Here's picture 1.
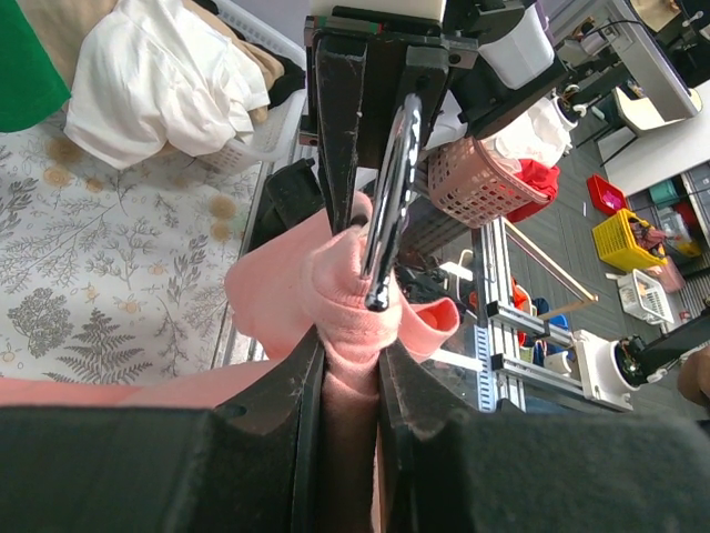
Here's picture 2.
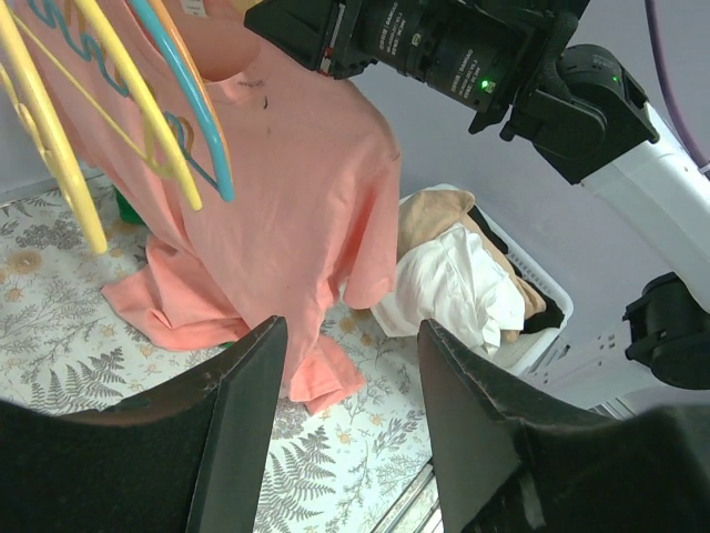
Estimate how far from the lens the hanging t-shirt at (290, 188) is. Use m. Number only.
0.43
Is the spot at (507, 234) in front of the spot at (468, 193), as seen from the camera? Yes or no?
no
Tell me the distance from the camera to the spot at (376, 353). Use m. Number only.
0.72
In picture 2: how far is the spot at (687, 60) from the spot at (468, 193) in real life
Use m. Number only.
0.33
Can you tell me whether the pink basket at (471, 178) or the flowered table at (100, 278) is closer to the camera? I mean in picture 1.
flowered table
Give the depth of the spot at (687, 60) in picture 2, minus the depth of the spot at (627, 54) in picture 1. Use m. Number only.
-0.29
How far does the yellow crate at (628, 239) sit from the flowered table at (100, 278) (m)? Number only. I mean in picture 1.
3.50
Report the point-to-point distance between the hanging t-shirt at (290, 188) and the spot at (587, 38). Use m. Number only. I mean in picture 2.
0.52
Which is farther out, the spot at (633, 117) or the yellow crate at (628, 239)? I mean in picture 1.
spot at (633, 117)
